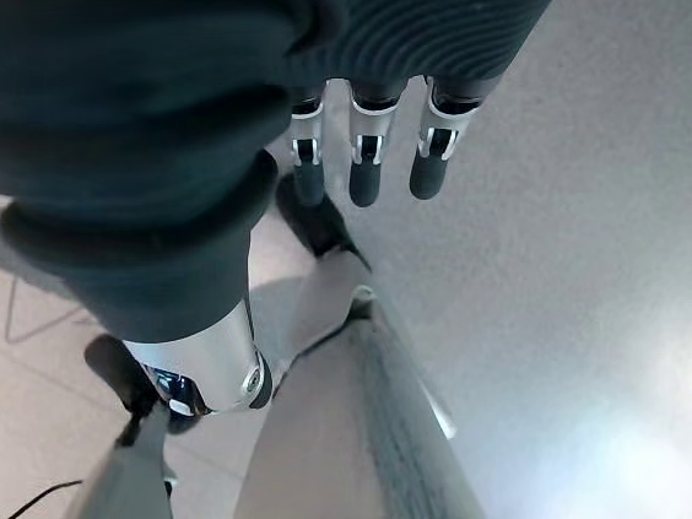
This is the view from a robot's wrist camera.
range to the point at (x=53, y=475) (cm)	64.2
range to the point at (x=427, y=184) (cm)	19.4
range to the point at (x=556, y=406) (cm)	67.7
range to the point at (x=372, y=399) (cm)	14.8
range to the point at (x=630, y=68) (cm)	54.6
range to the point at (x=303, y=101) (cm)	14.3
